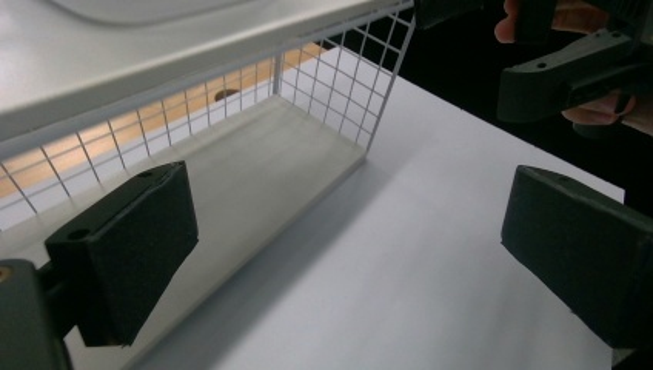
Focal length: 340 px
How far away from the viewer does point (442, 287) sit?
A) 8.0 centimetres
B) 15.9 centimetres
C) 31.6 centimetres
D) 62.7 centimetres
C
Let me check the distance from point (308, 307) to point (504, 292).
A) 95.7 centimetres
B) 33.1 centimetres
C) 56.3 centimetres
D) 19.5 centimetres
D
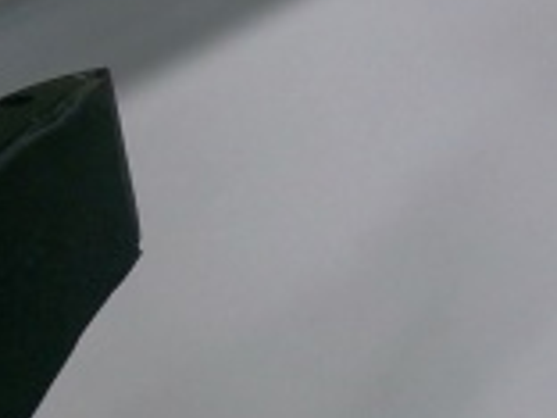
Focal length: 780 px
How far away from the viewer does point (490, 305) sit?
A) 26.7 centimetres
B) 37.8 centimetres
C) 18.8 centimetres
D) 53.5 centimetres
C
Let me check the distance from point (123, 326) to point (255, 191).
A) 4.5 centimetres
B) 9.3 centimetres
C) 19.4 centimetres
A
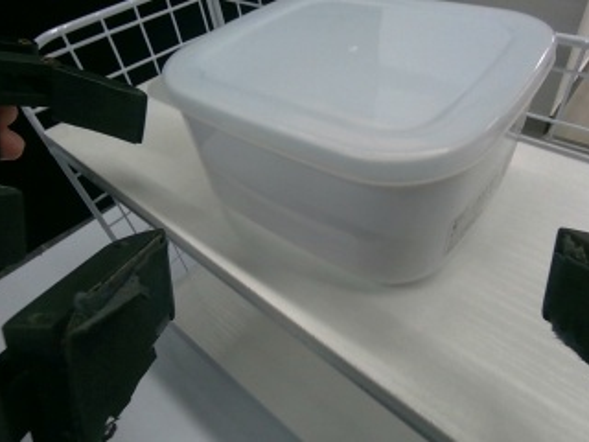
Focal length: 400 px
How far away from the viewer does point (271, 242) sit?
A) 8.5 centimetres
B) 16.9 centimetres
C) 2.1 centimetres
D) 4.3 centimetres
B
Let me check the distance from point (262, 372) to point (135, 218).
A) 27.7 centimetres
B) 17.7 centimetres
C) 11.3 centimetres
A
